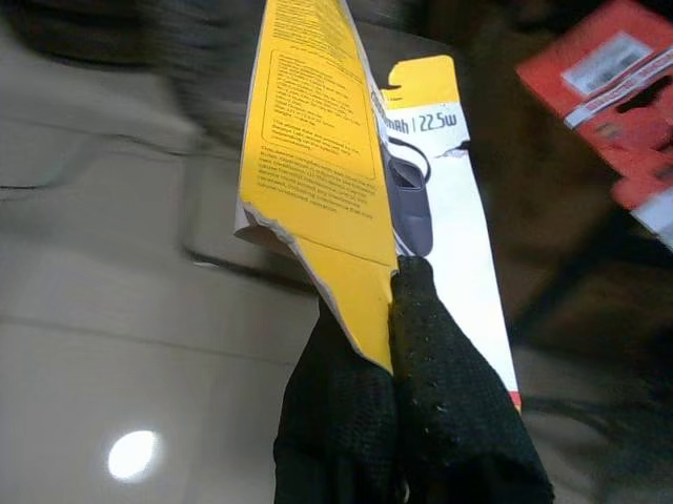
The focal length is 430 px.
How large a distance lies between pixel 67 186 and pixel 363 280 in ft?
3.632

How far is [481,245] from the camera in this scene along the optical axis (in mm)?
146

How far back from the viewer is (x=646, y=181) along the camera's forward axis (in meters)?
0.154

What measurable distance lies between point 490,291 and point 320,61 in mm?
90

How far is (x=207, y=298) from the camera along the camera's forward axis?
0.875m

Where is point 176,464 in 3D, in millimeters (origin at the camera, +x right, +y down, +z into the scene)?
(-273, 354, 688)

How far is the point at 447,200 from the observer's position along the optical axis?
0.160 metres

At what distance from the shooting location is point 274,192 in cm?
8.6

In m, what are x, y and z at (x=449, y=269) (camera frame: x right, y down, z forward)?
(0.036, 0.006, 0.140)

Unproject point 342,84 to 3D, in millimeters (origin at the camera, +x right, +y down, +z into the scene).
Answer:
(0, -52, 131)

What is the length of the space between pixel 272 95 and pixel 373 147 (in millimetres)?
34

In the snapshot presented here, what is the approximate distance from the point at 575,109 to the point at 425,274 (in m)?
0.138

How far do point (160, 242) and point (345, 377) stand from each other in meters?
0.954

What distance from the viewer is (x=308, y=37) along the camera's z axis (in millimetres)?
132

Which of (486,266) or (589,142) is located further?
(589,142)

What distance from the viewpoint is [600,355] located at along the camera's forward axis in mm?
910

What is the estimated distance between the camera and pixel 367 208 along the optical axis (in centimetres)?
10.4

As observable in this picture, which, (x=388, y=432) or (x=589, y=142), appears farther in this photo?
(x=589, y=142)

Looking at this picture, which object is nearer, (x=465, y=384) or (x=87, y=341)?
(x=465, y=384)

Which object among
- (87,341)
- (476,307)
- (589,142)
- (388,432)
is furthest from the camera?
(87,341)

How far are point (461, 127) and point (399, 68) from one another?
5.0 centimetres

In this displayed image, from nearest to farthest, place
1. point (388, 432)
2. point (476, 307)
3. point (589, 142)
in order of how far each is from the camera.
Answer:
1. point (388, 432)
2. point (476, 307)
3. point (589, 142)

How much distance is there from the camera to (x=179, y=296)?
868 mm
